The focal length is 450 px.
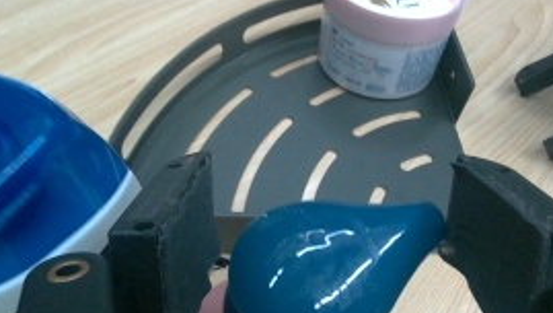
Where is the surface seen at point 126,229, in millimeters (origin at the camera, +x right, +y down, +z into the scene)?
(-24, 12, 72)

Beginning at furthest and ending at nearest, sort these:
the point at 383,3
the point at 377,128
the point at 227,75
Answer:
the point at 227,75 → the point at 377,128 → the point at 383,3

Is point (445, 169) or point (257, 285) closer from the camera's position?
point (257, 285)

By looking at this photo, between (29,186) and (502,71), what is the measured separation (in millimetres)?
368

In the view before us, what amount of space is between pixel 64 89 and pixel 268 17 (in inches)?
6.15

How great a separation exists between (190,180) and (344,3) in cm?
22.9

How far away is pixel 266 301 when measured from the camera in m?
0.088

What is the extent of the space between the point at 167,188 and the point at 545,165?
0.969ft

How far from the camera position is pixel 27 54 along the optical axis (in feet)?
1.135

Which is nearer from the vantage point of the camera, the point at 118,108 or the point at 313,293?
the point at 313,293

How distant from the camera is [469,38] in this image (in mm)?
385

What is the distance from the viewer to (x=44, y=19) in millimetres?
374

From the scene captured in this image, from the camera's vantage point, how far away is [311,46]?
1.195ft

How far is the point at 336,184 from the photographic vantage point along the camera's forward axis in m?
0.281

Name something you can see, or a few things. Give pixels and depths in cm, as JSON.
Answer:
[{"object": "corner rack", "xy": [288, 138], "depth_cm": 30.2}]

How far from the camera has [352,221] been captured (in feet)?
0.312

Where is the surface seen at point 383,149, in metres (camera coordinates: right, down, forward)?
(0.073, -0.005, 0.300)

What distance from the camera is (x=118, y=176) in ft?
0.318
